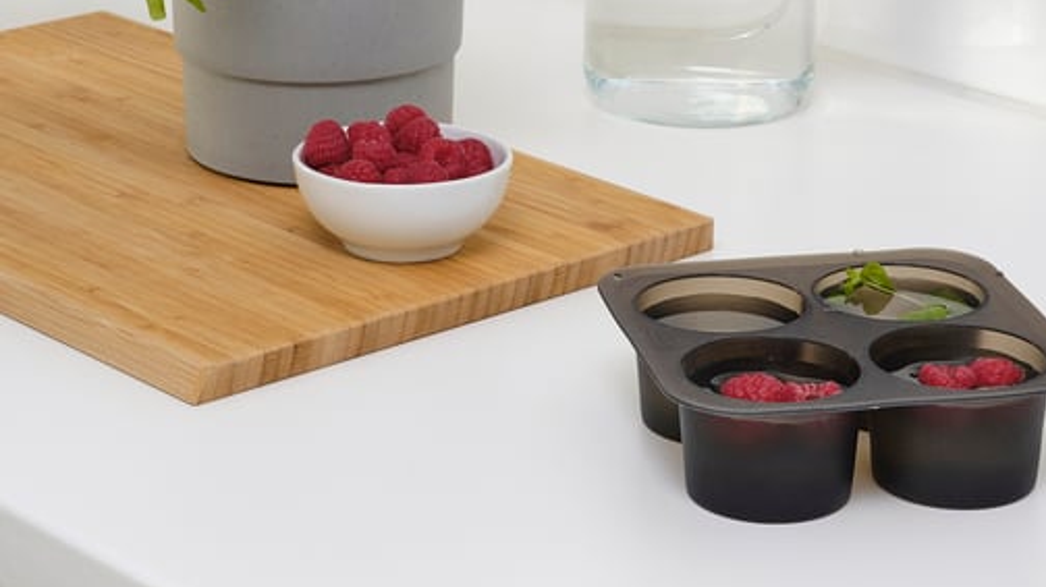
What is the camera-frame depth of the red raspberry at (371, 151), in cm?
233.5
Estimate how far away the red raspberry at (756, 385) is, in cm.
213.6
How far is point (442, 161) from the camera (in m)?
2.34
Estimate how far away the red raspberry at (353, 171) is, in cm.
232.7
